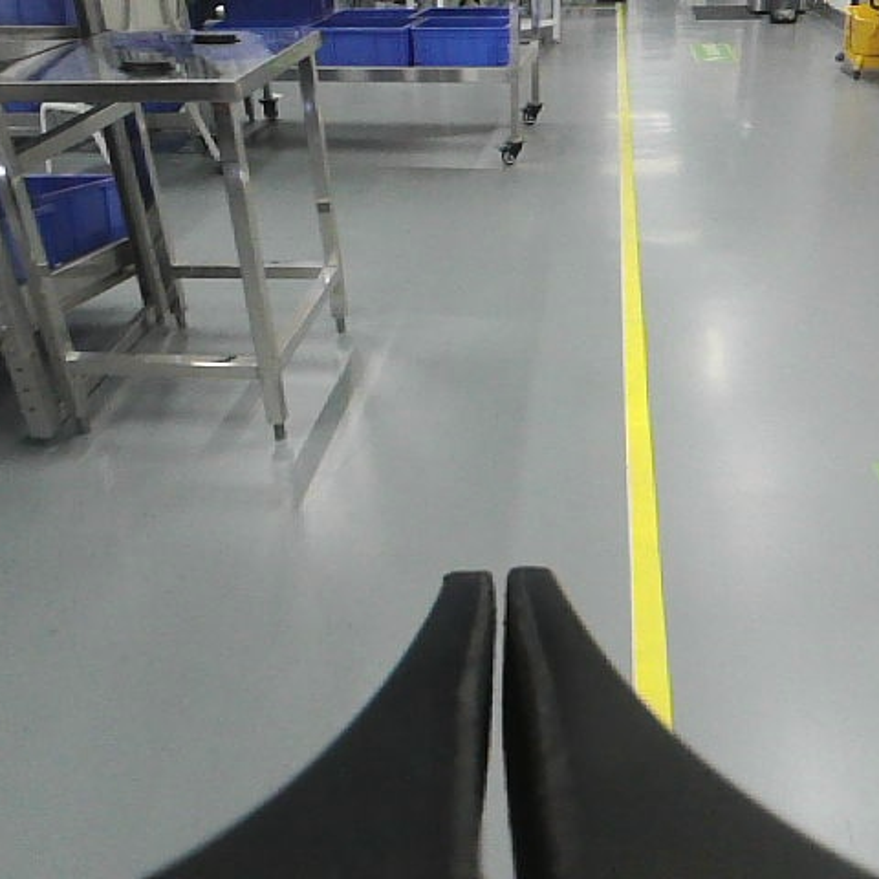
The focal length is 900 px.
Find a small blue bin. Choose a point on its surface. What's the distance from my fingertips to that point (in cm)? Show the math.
Where the fingertips would meet: pixel (497, 636), depth ≈ 12.0 cm
Small blue bin: pixel (447, 41), depth ≈ 385.1 cm
Forward = object depth - fingertip depth = 385.1 - 12.0 = 373.1 cm
Right of the fingertips ≈ -20.6 cm
Down from the fingertips ≈ -160.1 cm
Total distance = sqrt(forward^2 + right^2 + down^2) = sqrt(373.1^2 + (-20.6)^2 + (-160.1)^2) = 406.5 cm
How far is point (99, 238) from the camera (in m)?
2.401
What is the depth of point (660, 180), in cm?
370.1
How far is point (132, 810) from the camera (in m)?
1.228
